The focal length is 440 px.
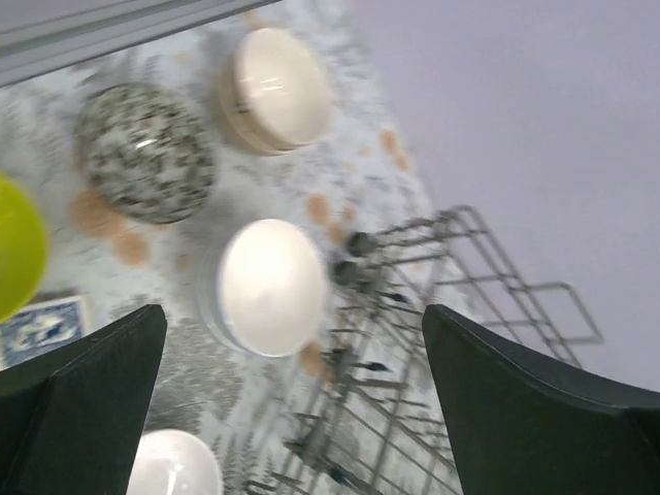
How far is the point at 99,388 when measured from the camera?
0.315 feet

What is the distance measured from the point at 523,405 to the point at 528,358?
1.3 centimetres

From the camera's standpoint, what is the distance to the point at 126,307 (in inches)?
14.77

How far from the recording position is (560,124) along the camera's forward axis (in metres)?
0.582

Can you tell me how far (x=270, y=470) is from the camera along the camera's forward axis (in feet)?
1.496

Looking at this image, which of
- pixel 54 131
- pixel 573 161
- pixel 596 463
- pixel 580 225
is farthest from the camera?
pixel 580 225

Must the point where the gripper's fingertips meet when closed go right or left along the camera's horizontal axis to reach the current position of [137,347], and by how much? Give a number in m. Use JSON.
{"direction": "left", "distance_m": 0.042}

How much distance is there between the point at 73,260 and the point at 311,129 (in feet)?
0.829

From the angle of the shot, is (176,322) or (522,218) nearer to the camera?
(176,322)

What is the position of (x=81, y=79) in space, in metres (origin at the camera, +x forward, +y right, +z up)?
(0.378, -0.219, 0.148)

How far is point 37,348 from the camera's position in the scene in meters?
0.309

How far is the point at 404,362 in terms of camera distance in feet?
2.092

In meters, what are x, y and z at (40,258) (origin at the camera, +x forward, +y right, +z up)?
(0.293, -0.201, -0.007)

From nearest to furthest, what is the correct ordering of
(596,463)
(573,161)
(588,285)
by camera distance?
(596,463) < (573,161) < (588,285)

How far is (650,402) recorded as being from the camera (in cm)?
6.3

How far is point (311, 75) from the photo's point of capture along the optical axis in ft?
1.507

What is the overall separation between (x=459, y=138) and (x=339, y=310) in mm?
319

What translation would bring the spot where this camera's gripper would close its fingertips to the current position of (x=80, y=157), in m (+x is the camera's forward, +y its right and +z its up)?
(0.177, -0.179, 0.089)

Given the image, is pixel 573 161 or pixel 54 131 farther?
pixel 573 161

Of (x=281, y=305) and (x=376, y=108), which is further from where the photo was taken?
(x=376, y=108)

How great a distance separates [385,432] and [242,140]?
41.4 centimetres

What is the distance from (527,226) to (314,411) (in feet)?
1.395

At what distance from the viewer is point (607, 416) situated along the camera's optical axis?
0.063 metres

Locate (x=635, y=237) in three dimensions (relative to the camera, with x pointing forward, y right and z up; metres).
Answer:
(0.608, 0.404, 0.013)

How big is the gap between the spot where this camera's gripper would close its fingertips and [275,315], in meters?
0.260

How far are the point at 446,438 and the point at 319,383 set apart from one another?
28.3cm

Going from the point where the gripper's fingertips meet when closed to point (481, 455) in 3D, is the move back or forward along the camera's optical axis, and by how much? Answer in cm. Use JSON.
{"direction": "back", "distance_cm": 4.3}
